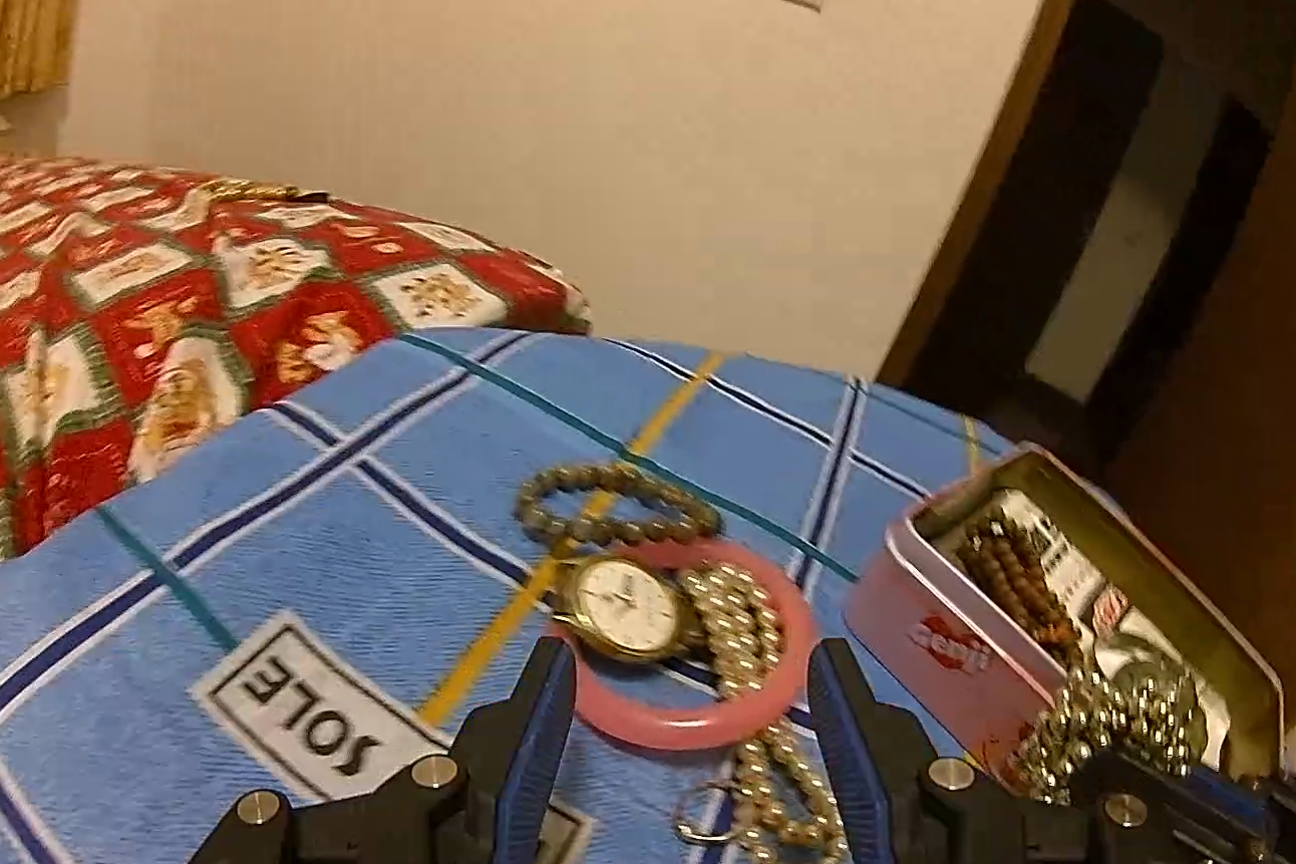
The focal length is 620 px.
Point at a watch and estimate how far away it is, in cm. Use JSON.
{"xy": [629, 611], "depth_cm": 17.1}
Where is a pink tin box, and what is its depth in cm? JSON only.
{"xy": [974, 670], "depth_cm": 17.8}
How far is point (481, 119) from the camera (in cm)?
111.3
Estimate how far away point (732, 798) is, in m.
0.150
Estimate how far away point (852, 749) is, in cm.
8.6
